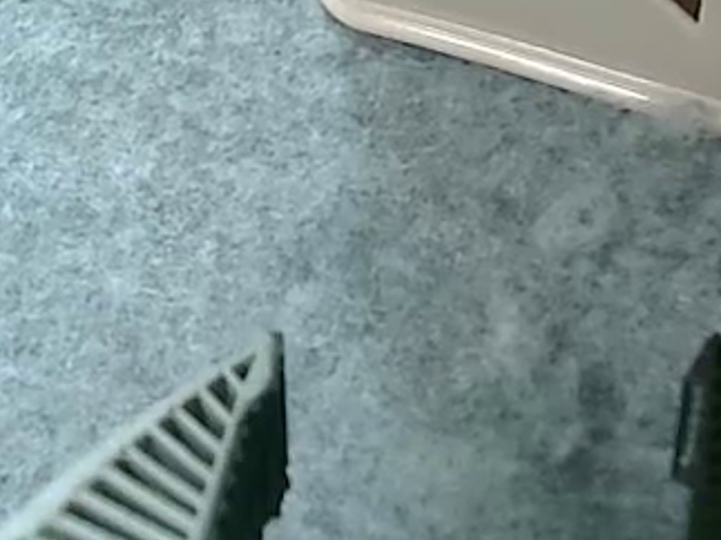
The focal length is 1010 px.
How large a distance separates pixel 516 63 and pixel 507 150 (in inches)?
0.70

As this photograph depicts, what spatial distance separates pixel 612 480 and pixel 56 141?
137mm

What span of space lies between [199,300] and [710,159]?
0.101m

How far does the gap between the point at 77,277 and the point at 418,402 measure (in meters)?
0.077

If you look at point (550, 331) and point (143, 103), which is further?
point (143, 103)

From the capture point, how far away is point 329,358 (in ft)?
0.622

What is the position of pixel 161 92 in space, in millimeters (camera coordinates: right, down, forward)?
(-44, -39, 221)

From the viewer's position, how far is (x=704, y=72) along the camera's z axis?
17.5cm

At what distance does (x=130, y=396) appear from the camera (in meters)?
0.197

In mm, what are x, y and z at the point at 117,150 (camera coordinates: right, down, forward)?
(-53, -26, 219)

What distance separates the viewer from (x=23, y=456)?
198mm

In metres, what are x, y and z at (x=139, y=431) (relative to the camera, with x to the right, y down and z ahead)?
(-0.023, 0.017, 0.108)

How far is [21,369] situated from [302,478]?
6.4cm

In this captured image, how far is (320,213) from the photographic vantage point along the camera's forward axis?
7.90 inches

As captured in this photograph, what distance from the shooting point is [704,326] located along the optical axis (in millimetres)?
174

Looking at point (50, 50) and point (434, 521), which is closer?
point (434, 521)

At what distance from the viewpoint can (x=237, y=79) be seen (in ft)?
0.713

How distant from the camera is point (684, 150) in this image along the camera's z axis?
186 mm

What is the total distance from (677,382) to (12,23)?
172 mm

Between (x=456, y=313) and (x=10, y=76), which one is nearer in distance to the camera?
(x=456, y=313)

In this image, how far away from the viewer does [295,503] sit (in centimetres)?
18.2
